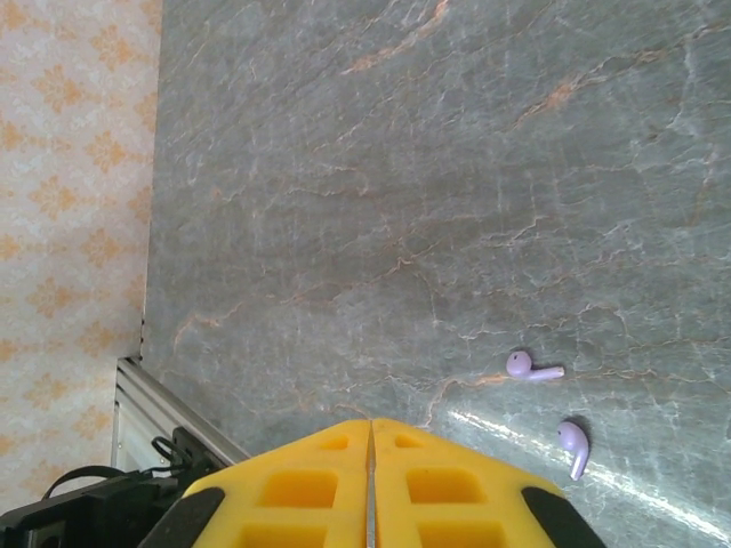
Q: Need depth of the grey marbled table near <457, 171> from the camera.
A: I'd say 30.4 centimeters.
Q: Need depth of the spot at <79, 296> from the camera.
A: I'd say 65.6 centimeters.
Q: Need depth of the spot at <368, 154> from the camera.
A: I'd say 35.7 centimeters.
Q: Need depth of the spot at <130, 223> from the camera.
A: I'd say 68.9 centimeters.
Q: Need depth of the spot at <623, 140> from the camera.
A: I'd say 23.8 centimeters.
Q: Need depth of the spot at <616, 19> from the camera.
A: I'd say 23.8 centimeters.
